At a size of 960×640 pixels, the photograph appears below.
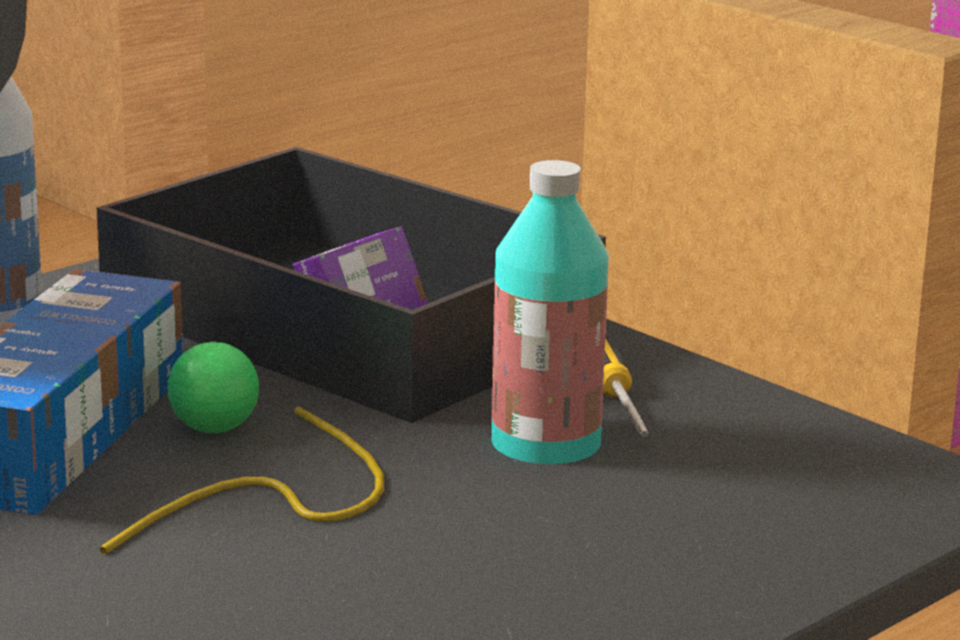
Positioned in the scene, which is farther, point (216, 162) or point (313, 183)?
point (216, 162)

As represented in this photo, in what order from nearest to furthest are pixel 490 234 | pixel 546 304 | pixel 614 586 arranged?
1. pixel 614 586
2. pixel 546 304
3. pixel 490 234

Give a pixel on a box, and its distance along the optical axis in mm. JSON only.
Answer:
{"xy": [80, 377], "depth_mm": 1317}

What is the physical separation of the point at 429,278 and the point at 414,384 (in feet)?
0.818

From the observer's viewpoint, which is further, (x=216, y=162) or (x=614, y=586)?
(x=216, y=162)

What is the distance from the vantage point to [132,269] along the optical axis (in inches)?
61.22

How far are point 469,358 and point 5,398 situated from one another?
317 mm

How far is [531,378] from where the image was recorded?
1.341 m

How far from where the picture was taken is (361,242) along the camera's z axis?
150.6 centimetres

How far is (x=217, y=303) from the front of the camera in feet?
4.937

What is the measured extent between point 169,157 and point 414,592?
8.651 feet

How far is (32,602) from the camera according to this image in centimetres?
118.7

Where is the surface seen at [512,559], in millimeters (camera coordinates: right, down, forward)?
(18, 135, 1244)

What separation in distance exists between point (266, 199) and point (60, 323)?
1.109ft

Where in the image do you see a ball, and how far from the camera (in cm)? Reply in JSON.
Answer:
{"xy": [213, 387], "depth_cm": 136.0}

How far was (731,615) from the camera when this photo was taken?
118.9 cm

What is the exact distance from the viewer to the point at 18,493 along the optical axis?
1.280 meters

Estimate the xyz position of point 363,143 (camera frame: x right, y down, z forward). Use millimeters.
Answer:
(-225, -340, 4268)

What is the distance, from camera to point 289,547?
4.107ft
